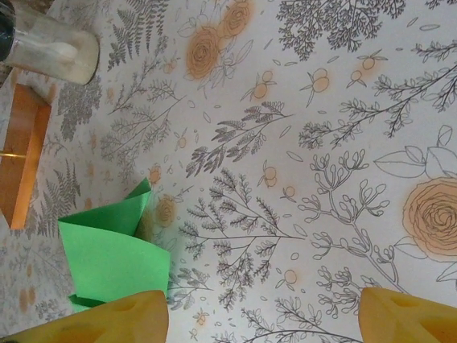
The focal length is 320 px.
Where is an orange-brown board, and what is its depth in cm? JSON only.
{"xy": [30, 110], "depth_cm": 47.0}
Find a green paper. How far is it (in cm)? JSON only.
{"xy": [115, 266], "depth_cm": 26.8}
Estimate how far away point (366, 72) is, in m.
0.178
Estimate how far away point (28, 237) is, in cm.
50.1
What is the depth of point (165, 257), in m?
0.252
